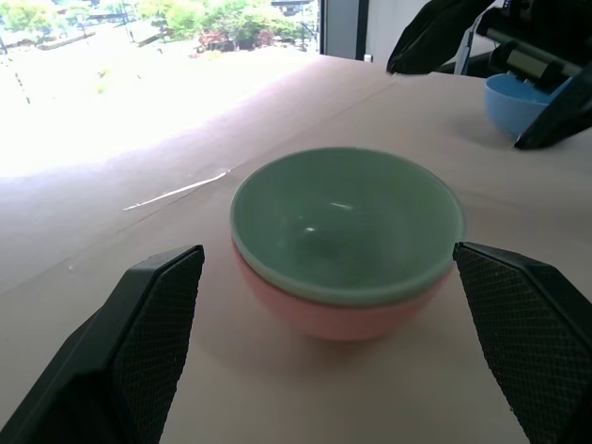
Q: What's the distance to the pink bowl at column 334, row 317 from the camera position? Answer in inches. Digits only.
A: 6.6
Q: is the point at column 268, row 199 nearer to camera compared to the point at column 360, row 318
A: No
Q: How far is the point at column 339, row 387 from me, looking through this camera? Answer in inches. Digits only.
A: 7.8
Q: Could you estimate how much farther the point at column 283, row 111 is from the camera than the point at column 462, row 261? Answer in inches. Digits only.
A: 18.0
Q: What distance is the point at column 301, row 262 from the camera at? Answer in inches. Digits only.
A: 10.0
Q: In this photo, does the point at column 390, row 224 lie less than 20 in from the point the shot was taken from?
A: Yes
